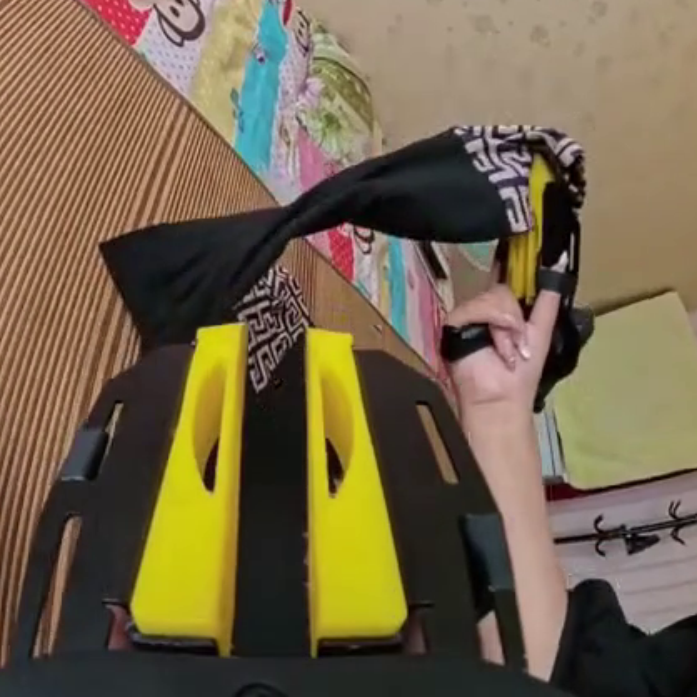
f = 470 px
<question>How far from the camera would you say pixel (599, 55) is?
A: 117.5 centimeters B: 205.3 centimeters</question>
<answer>A</answer>
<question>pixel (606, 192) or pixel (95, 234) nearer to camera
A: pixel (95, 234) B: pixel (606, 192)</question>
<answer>A</answer>
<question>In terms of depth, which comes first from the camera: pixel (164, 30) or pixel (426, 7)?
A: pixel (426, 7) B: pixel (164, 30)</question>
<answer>B</answer>
